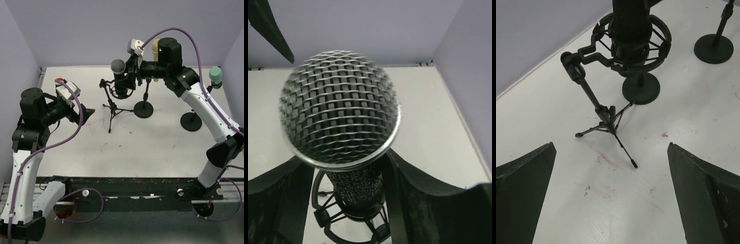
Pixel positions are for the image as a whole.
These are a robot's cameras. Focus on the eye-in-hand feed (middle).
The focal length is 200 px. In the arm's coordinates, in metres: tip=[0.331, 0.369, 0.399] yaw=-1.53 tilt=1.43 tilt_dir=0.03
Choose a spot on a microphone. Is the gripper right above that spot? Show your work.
Microphone: pixel (340, 107)
Spot straight below the gripper: (347, 149)
Error right in the picture: about -0.008 m
Error up in the picture: about -0.008 m (measured parallel to the ground, though from here the point appears above the landing spot)
Picture right, in the arm's axes = (cos(yaw), sin(yaw)) = (cos(-1.53), sin(-1.53)) = (0.041, -0.999)
Picture up, in the arm's axes = (-sin(yaw), cos(yaw)) = (0.999, 0.041)
Move = error right * picture right + error up * picture up = -0.008 * (0.041, -0.999) + (-0.008) * (0.999, 0.041) = (-0.008, 0.008) m
New position = tip + move = (0.331, 0.369) + (-0.008, 0.008) = (0.323, 0.377) m
Length of the move = sqrt((-0.008)^2 + 0.008^2) = 0.011 m
Lined up (within 0.02 m)? 0.011 < 0.02, so yes
